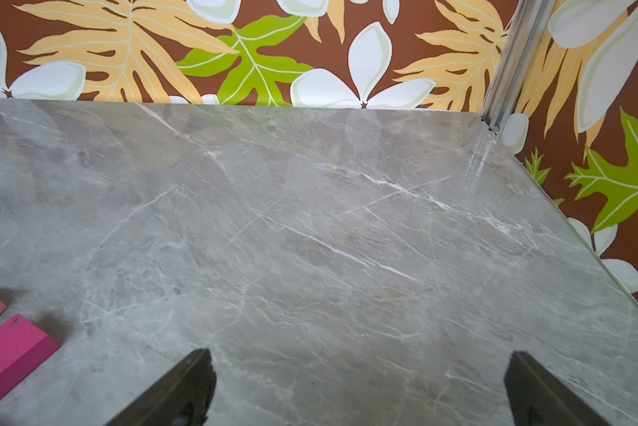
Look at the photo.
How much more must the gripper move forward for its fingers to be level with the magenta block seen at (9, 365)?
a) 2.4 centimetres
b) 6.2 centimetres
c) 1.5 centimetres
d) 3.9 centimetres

d

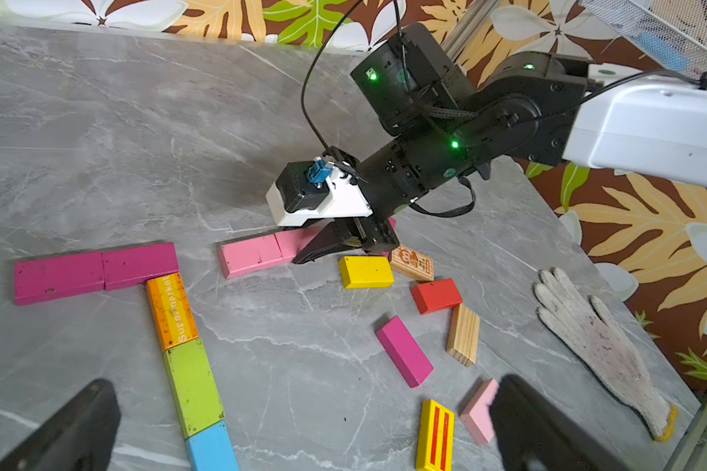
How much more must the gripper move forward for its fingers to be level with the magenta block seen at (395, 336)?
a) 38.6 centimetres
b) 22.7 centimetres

b

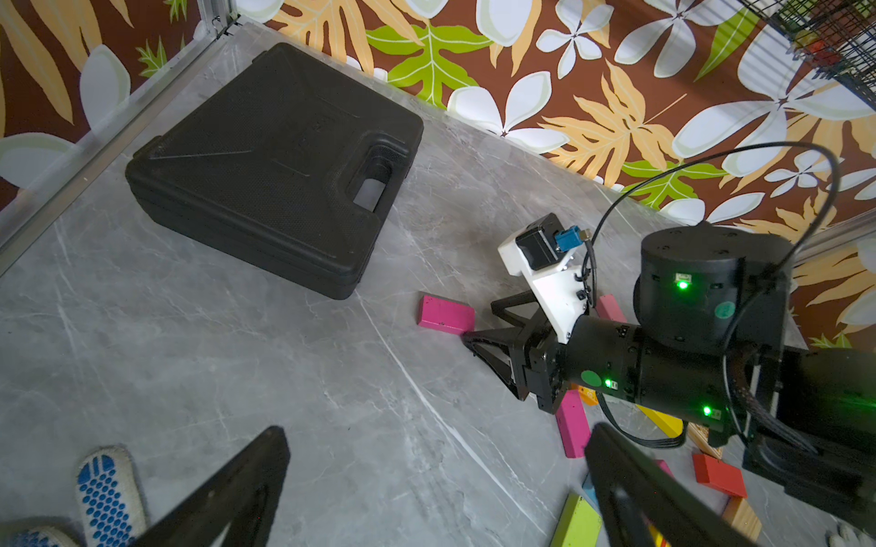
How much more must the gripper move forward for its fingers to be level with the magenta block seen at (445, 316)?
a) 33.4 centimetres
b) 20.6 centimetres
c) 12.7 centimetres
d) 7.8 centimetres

b

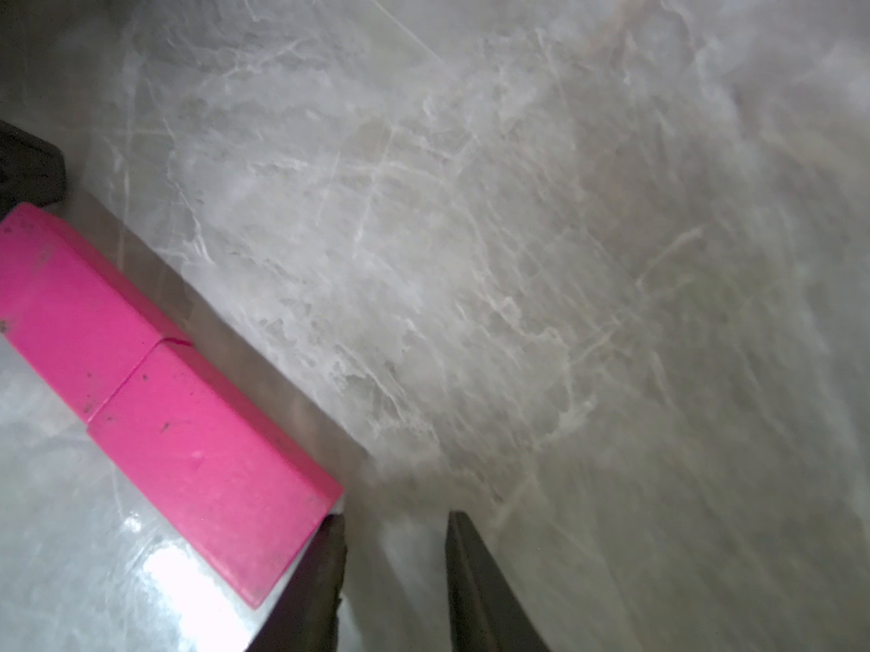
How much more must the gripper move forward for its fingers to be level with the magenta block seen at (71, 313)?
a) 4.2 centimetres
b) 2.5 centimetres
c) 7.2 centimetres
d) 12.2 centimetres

b

